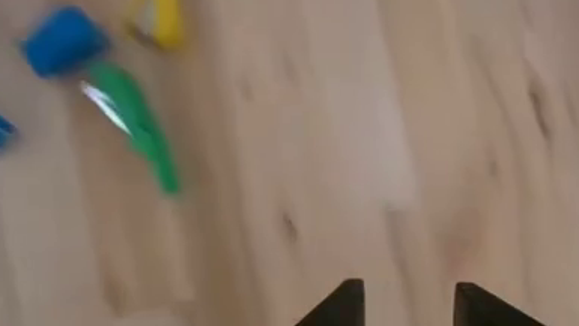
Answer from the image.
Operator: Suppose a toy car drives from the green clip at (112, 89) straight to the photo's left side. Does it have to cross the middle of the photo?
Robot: no
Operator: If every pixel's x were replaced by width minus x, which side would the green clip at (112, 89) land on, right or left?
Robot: right
